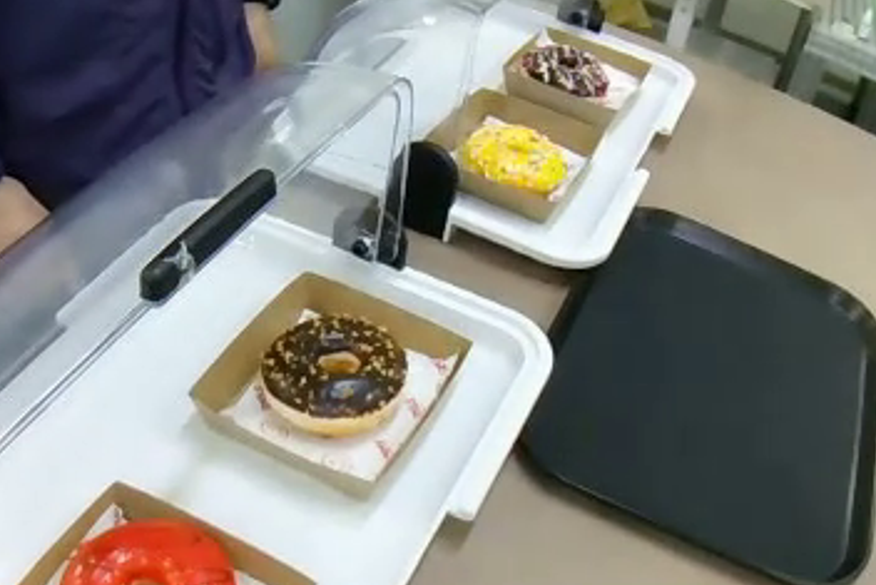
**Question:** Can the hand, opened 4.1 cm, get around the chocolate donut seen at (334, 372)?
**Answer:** Nope

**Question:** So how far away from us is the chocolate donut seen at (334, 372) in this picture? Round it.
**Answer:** 57 cm

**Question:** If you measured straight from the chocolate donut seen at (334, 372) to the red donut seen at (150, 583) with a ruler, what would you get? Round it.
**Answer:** 19 cm

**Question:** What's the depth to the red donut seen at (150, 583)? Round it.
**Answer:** 45 cm

